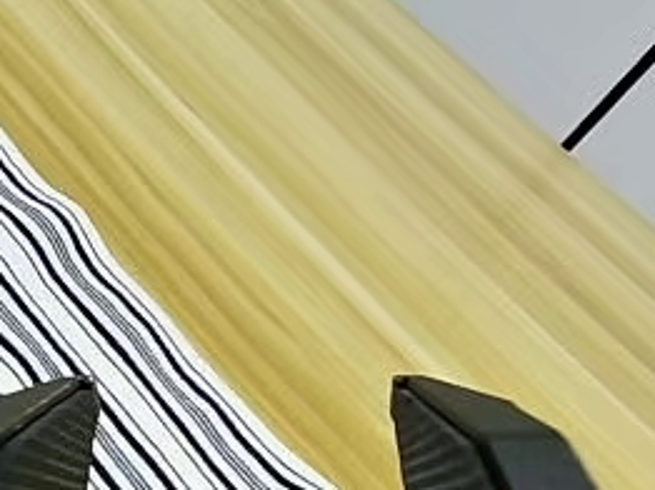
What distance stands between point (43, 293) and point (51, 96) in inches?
5.27

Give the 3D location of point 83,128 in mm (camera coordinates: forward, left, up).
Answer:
(342, 109, 52)

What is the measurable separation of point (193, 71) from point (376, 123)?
16.1 centimetres

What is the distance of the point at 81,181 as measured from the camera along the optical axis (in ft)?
1.018

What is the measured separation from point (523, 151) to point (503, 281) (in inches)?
11.30

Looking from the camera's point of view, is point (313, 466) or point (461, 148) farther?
point (461, 148)

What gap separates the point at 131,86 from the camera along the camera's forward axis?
400 mm

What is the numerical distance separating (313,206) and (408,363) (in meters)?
0.110

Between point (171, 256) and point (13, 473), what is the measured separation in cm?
24.0

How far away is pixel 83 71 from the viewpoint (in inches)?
15.03

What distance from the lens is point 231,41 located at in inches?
20.77

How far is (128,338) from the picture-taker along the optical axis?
253 mm

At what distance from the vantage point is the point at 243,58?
0.516 metres

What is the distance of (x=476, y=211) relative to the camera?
552 mm

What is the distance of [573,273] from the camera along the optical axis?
569mm

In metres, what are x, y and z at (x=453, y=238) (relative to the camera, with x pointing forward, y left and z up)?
(0.491, -0.079, 0.003)

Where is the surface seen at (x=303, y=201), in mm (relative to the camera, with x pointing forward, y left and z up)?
(411, 13, 23)

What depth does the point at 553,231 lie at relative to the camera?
61.8 centimetres

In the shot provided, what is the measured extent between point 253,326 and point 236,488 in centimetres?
8.5
